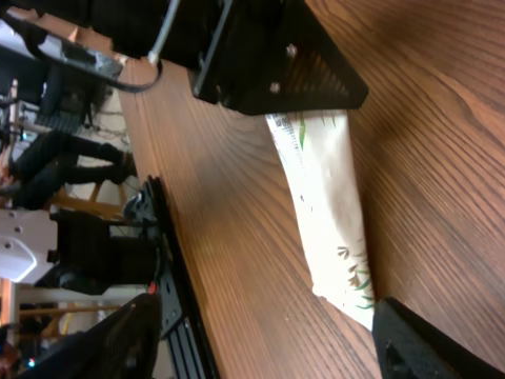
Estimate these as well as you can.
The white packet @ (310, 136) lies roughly 155mm from the fingertips.
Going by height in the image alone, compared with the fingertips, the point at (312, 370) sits lower.
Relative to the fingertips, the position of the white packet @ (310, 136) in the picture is higher.
